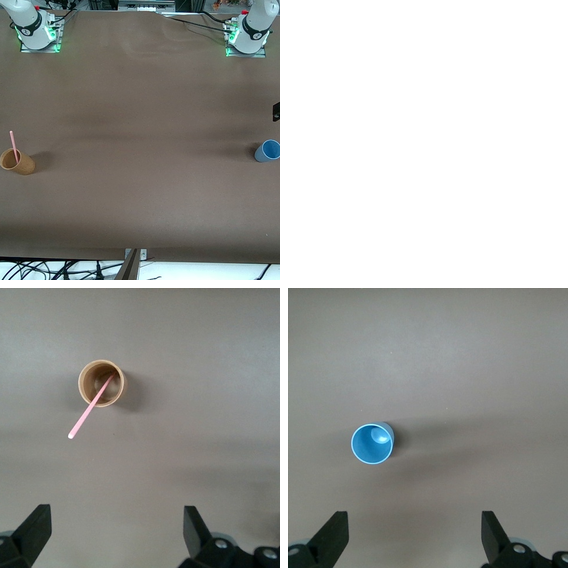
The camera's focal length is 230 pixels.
- far object the spot at pixel (11, 513) vs the chopstick at (84, 416): The spot at pixel (11, 513)
- the spot at pixel (78, 344) depth value: 50.2 cm
- depth to the spot at pixel (167, 463): 55.2 cm
- real distance the chopstick at (84, 416) to the spot at pixel (209, 508): 40.2 cm
